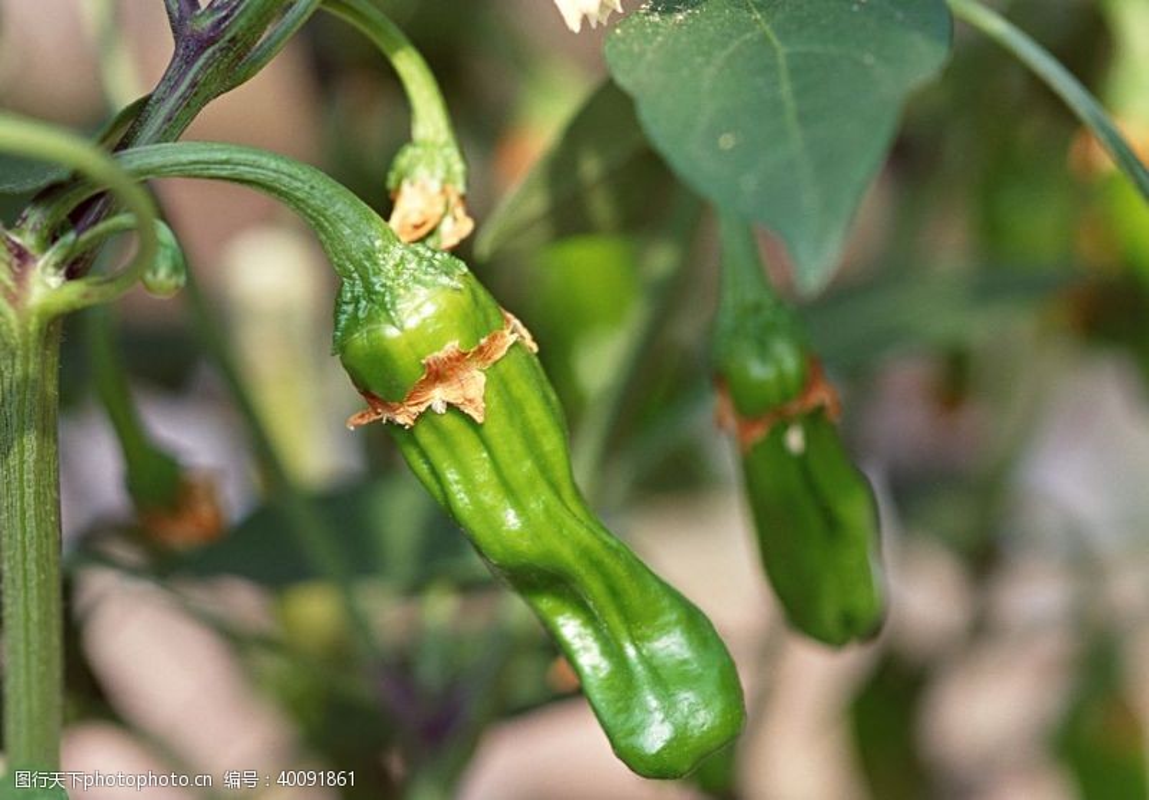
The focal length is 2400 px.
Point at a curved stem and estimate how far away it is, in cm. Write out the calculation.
Location: (273, 180)
Opposite edges: (118, 157), (394, 234)
Apparent size = √((394 - 118)² + (234 - 157)²) = 287 px
Physical size ≈ 2.9 cm
Depth = focal length × physical size / apparent size = 2400 × 2.9 / 287 = 24.3 cm
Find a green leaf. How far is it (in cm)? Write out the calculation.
Location: (365, 542)
Opposite edges: (161, 565), (457, 530)
Apparent size = √((457 - 161)² + (565 - 530)²) = 298 px
Physical size ≈ 4.5 cm
Depth = focal length × physical size / apparent size = 2400 × 4.5 / 298 = 36.2 cm
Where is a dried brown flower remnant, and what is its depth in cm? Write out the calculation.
Location: (448, 379)
Opposite edges: (348, 427), (529, 333)
Apparent size = √((529 - 348)² + (427 - 333)²) = 204 px
Physical size ≈ 2.1 cm
Depth = focal length × physical size / apparent size = 2400 × 2.1 / 204 = 24.7 cm
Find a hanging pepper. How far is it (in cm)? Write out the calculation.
Location: (499, 464)
Opposite edges: (246, 148), (711, 751)
Apparent size = √((711 - 246)² + (751 - 148)²) = 761 px
Physical size ≈ 8.1 cm
Depth = focal length × physical size / apparent size = 2400 × 8.1 / 761 = 25.5 cm
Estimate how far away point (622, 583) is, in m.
0.261
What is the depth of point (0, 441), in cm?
24.7
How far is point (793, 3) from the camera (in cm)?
24.0
